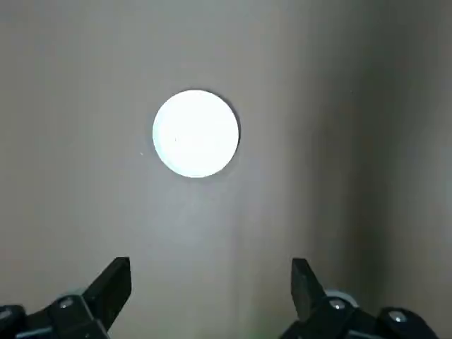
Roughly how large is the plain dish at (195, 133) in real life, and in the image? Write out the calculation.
Actual size ~ 18.4 cm
Edge pixels: (164, 102), (226, 164)
Size in pixels = sqrt((226 - 164)**2 + (164 - 102)**2) = 88 px
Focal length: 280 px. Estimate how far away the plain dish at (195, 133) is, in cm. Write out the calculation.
Distance = focal length * actual size / size in pixels = 280 * 18.4 / 88 = 58.5 cm
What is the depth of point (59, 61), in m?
0.593
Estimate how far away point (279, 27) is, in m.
0.554
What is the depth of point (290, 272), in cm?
63.3
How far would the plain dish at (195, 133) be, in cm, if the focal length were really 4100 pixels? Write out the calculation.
Distance = focal length * actual size / size in pixels = 4100 * 18.4 / 88 = 857.3 cm
